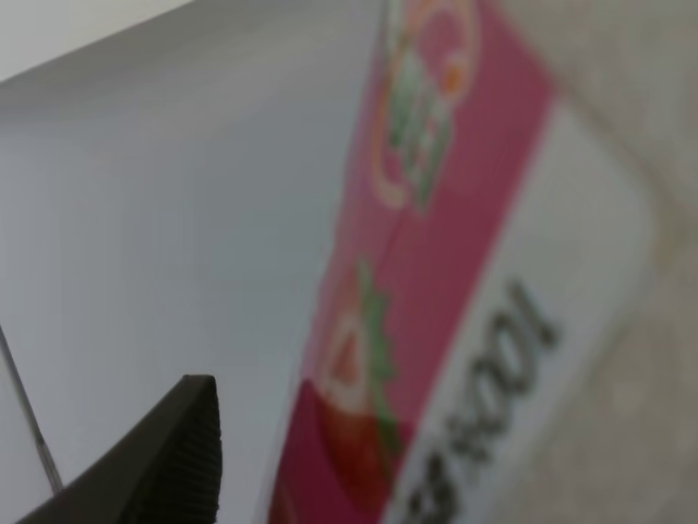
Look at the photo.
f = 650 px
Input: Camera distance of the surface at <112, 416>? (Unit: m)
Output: 0.328 metres
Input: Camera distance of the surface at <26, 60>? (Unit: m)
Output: 0.273 metres
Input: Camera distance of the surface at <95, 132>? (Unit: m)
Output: 0.307 metres
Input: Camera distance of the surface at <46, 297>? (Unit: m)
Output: 0.325 metres
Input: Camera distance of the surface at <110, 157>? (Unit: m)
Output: 0.313 metres
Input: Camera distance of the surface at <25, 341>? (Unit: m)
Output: 0.328 metres
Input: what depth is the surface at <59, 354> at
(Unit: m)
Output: 0.328 metres
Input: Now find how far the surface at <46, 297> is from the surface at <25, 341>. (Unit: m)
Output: 0.024 metres
